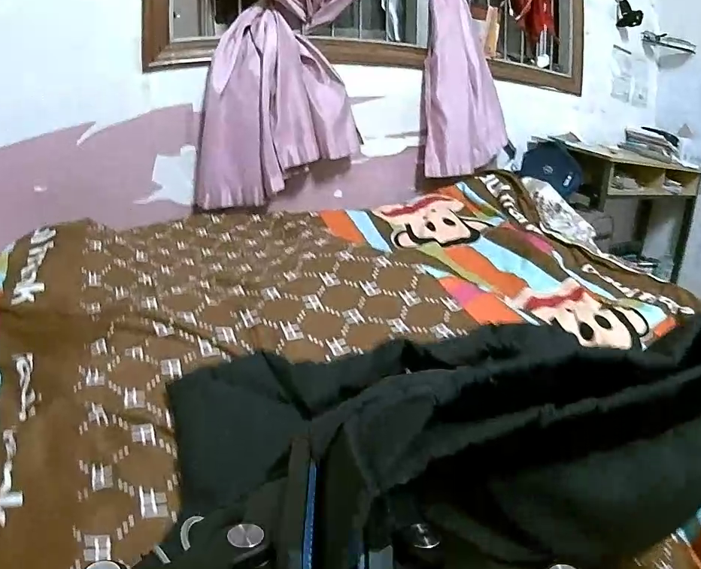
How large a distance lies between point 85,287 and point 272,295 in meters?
0.38

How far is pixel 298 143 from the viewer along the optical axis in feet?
4.14

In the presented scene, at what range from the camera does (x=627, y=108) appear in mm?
2026

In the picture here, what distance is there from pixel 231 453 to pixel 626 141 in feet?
8.26

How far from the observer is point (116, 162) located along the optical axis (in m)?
1.13

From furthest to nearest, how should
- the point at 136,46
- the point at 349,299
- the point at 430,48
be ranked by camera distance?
1. the point at 430,48
2. the point at 136,46
3. the point at 349,299

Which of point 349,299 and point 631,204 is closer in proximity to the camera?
point 349,299

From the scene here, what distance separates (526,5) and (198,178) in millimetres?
1472

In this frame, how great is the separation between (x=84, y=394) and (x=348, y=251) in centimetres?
54.5

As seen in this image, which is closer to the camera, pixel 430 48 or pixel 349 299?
pixel 349 299

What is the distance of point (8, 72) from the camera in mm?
880

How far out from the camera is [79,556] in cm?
29.6

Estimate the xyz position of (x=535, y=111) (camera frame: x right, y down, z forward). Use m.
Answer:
(0.775, -0.736, 1.736)

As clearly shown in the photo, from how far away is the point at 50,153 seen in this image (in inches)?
40.46

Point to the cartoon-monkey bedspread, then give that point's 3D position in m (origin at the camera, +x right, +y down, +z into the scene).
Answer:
(205,301), at (-0.237, 0.026, 0.732)

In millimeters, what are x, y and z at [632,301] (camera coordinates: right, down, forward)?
(677, 25, 957)

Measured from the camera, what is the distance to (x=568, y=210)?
143.9cm

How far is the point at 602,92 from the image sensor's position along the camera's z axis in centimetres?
189.4
